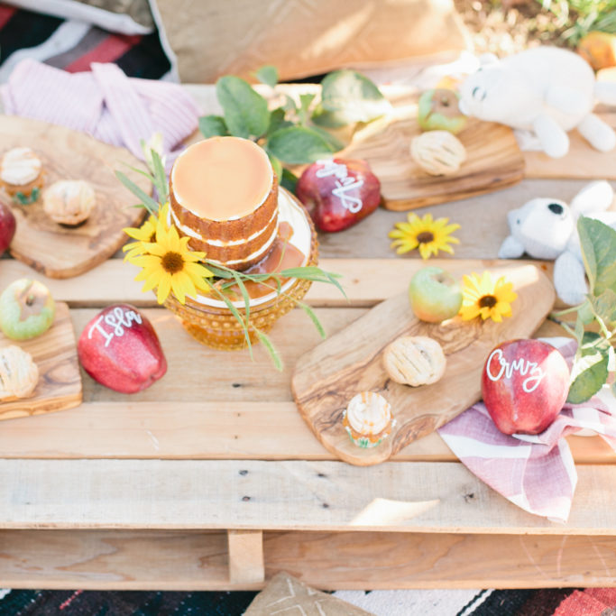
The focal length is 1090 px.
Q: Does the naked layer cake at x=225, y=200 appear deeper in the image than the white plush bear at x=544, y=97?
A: No
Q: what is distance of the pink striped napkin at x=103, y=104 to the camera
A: About 134.0 centimeters
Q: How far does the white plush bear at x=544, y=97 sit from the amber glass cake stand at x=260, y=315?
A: About 47.8 centimeters
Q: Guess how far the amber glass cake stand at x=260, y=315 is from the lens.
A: About 106.3 centimeters
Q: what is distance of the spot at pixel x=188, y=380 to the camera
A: About 115.8 centimeters
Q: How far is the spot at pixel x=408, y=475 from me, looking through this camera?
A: About 110.5 centimeters
